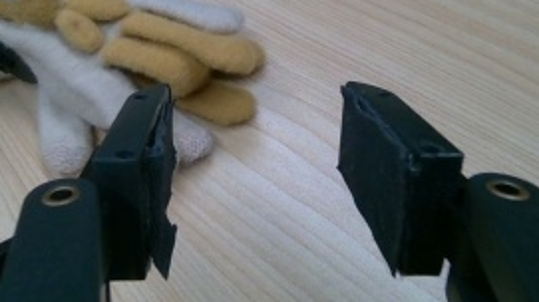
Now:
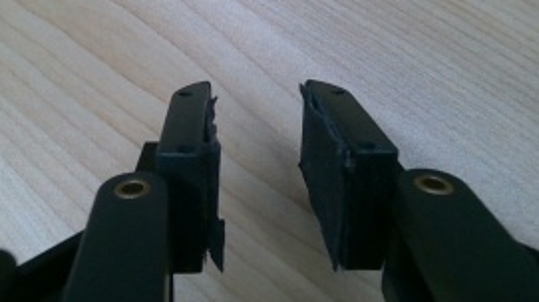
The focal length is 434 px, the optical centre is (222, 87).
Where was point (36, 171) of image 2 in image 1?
[227, 263]
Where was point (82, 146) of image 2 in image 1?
[261, 244]
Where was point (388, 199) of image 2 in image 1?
on the gripper
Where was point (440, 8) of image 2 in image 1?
[515, 158]
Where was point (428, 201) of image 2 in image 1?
on the gripper
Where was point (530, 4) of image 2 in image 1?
out of view
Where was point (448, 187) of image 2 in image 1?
on the gripper
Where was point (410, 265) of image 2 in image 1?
on the gripper
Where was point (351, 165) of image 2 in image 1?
on the gripper
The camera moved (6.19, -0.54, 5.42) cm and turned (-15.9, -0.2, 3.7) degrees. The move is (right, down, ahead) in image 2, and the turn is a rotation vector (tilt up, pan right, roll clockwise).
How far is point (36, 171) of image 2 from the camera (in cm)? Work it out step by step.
Same point in image 1: (227, 263)
Lens distortion: small
Corrected for the turn = (227, 263) rotated by (15.9, 0.2, -3.7) degrees = (235, 133)
Disparity in x = 235 - 36 = 199 px
Pixels from centre = 235 - 222 = 13 px
Depth = (focal length * move right - pixels from centre * move ahead) / disparity = (434 * 6.19 - 13 * 5.42) / 199 = (2686.46 - 70.46) / 199 = 2616 / 199 = 13.1 cm
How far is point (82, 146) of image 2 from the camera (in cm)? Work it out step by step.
Same point in image 1: (261, 244)
Lens distortion: small
Corrected for the turn = (261, 244) rotated by (15.9, 0.2, -3.7) degrees = (266, 115)
Disparity in x = 266 - 82 = 184 px
Pixels from centre = 266 - 222 = 44 px
Depth = (focal length * move right - pixels from centre * move ahead) / disparity = (434 * 6.19 - 44 * 5.42) / 184 = (2686.46 - 238.48) / 184 = 2447.98 / 184 = 13.3 cm
